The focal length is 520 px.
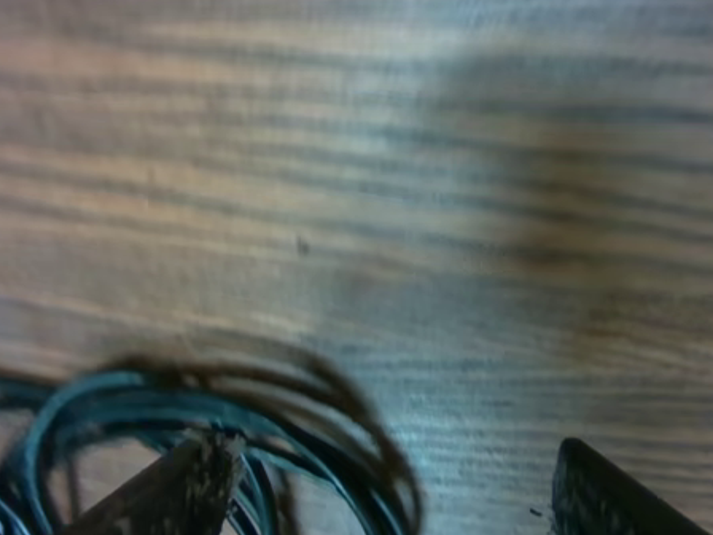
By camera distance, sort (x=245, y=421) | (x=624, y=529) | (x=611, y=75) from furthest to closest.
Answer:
(x=245, y=421)
(x=611, y=75)
(x=624, y=529)

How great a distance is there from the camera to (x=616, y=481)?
72 millimetres

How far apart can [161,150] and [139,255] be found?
0.029 metres

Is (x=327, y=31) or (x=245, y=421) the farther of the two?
(x=245, y=421)

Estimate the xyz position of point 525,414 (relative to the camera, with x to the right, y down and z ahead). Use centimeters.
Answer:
(4.1, 3.6, 12.3)

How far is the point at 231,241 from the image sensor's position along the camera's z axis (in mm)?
130

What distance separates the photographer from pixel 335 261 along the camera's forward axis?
125 mm

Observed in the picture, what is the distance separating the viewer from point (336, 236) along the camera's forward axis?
123 mm

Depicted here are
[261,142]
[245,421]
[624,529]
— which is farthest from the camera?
[245,421]

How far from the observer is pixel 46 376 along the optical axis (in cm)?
15.8

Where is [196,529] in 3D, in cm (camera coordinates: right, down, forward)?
(-2.4, 3.9, 7.9)

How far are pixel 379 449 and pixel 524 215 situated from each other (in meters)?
0.072

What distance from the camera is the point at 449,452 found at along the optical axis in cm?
13.1

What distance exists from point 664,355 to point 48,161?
0.157 meters

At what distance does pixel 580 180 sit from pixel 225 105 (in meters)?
0.081

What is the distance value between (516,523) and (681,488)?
0.136 feet

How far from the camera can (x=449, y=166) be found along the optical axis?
0.112 metres

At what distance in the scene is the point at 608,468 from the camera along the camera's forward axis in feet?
0.248

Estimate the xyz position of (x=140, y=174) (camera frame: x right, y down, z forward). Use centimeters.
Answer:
(-5.3, -2.3, 13.2)

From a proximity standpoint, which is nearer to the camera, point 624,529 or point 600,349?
point 624,529

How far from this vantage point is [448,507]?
0.135 metres

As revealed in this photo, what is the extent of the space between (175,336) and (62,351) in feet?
0.124
